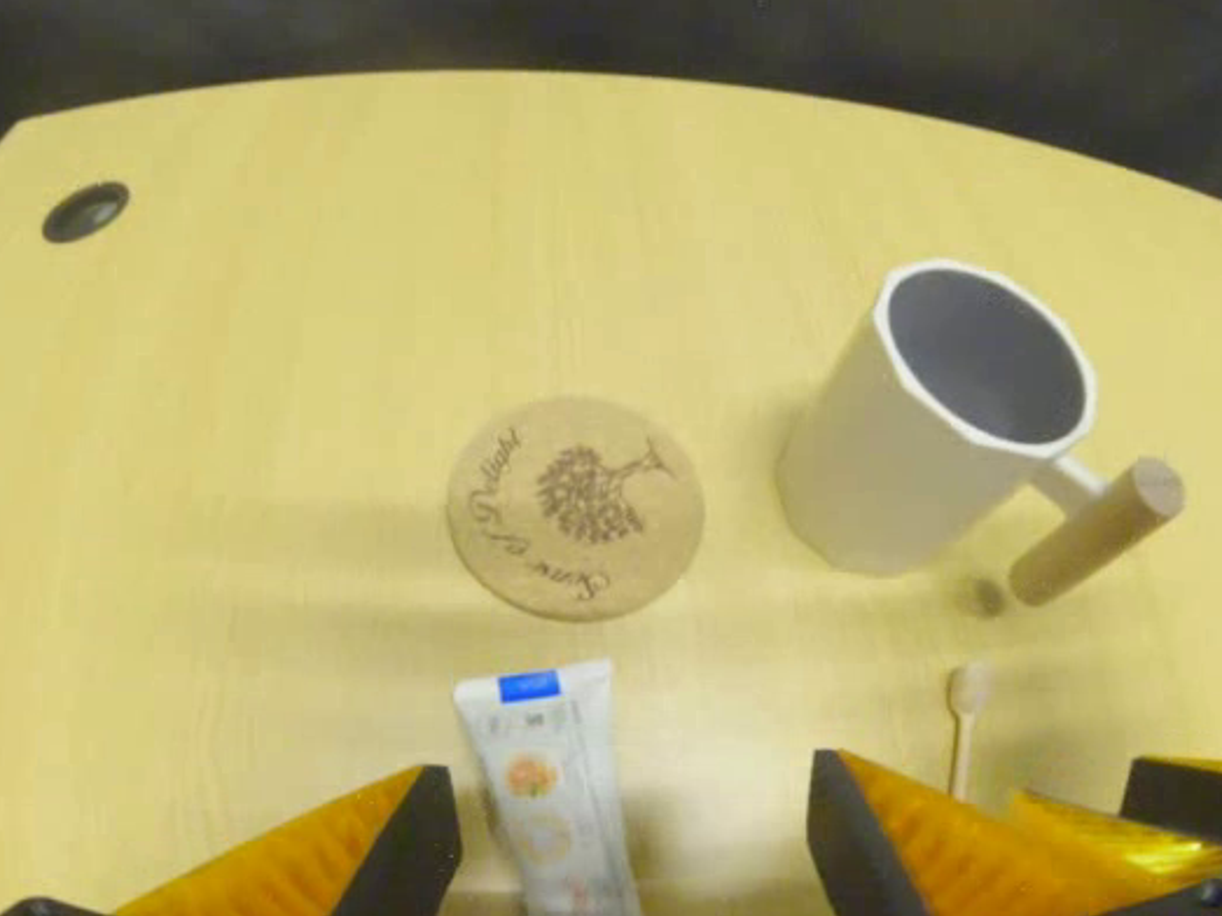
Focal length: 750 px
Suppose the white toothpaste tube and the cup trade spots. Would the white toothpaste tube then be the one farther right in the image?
yes

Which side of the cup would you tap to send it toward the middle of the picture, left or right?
right

